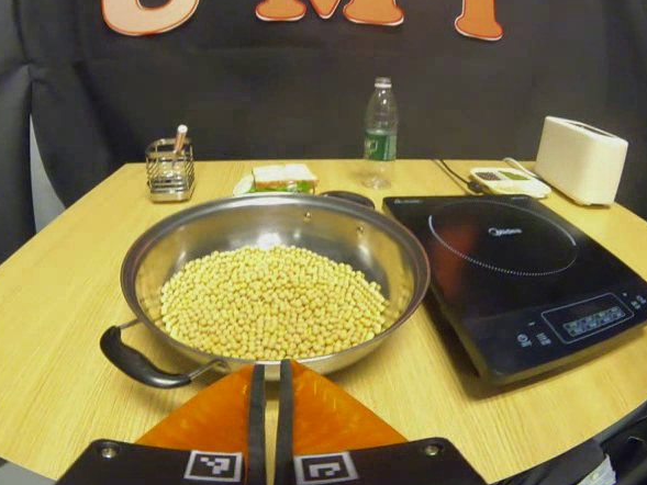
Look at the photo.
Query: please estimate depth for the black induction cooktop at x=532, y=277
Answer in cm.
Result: 33.0 cm
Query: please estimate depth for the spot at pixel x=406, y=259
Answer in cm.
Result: 32.9 cm
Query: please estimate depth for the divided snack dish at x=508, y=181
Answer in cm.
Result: 65.3 cm
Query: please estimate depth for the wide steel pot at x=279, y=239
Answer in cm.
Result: 41.1 cm
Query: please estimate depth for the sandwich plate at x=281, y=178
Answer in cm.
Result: 58.7 cm
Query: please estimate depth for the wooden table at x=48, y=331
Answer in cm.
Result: 26.4 cm
